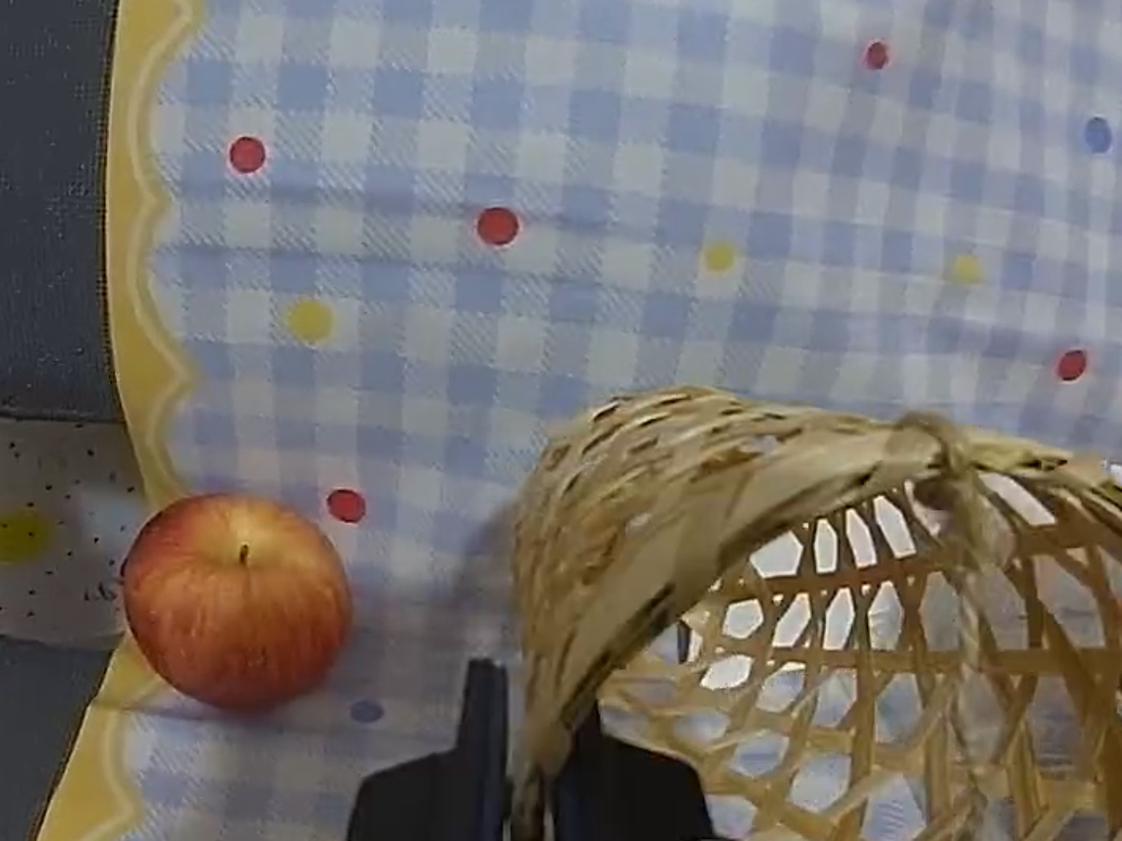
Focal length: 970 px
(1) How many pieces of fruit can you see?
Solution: Just one
(2) gripper aperture needed for the red apple at <238, 600> (centimetres)? A rough figure will do. Reply in plain English.
Solution: Around 8 centimetres across.
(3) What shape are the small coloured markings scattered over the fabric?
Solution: Round dots
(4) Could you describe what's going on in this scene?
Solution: A dark gripper is holding the rim of a woven basket that lies over a blue and white checked cloth with a yellow scalloped border. A red and yellow apple sits to the left of the basket, near the edge of the cloth.
